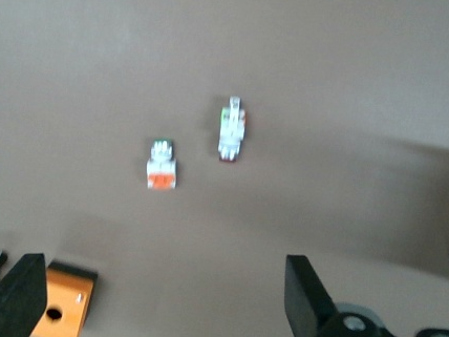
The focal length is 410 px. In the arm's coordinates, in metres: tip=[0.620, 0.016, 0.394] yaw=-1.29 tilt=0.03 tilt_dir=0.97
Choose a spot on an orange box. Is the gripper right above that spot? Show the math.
Orange box: pixel (69, 282)
Going straight down, the gripper lands at: (189, 150)
Error right in the picture ≈ -0.162 m
Error up in the picture ≈ -0.169 m
Picture right, in the arm's axes = (cos(yaw), sin(yaw)) = (cos(-1.29), sin(-1.29)) = (0.277, -0.961)
Picture up, in the arm's axes = (-sin(yaw), cos(yaw)) = (0.961, 0.277)
Move = error right × picture right + error up × picture up = -0.162 × (0.277, -0.961) + (-0.169) × (0.961, 0.277) = (-0.207, 0.109) m
Target = tip + move = (0.620, 0.016) + (-0.207, 0.109) = (0.413, 0.125) m
Distance to move = √((-0.207)² + 0.109²) = 0.234 m
Lined up (within 0.02 m)? 0.234 ≥ 0.02, so no
